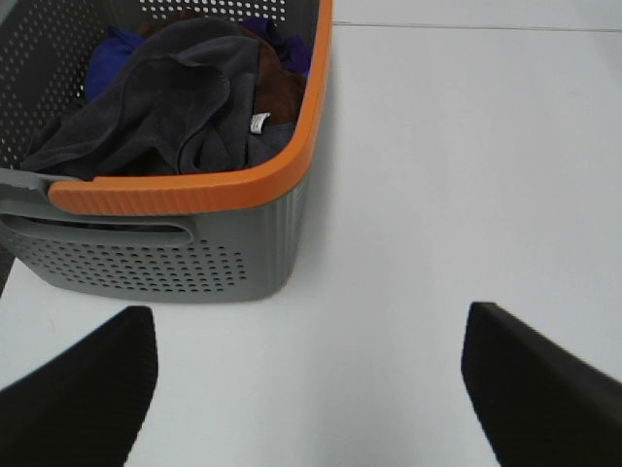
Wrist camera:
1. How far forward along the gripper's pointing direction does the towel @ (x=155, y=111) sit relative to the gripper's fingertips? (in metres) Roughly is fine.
0.34 m
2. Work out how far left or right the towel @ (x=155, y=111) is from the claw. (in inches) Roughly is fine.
5 in to the left
